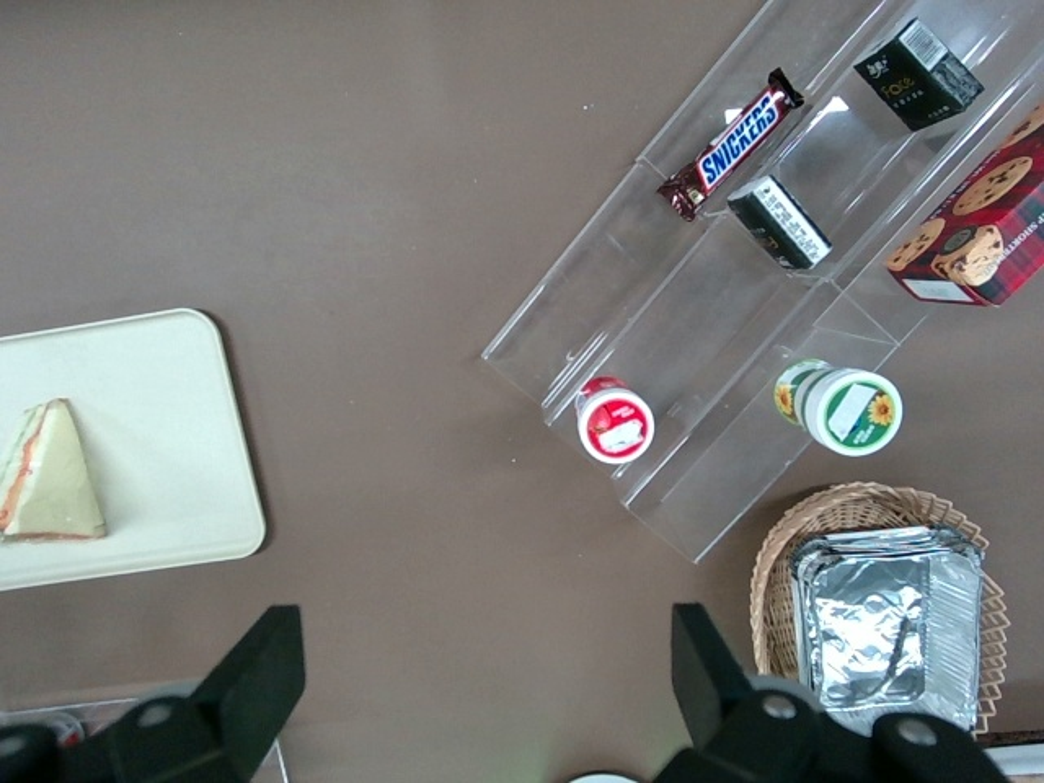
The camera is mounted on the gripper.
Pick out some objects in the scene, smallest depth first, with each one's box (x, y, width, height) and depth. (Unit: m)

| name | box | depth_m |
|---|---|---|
| white cup with sunflower | [773, 359, 129, 98] | 0.391 |
| white cup with red label | [576, 377, 78, 88] | 0.416 |
| small black box | [728, 176, 104, 93] | 0.424 |
| chocolate bar | [657, 69, 147, 153] | 0.496 |
| clear acrylic shelf | [483, 0, 561, 561] | 0.606 |
| round wicker basket | [750, 483, 260, 251] | 0.625 |
| white rectangular tray | [0, 308, 264, 283] | 0.637 |

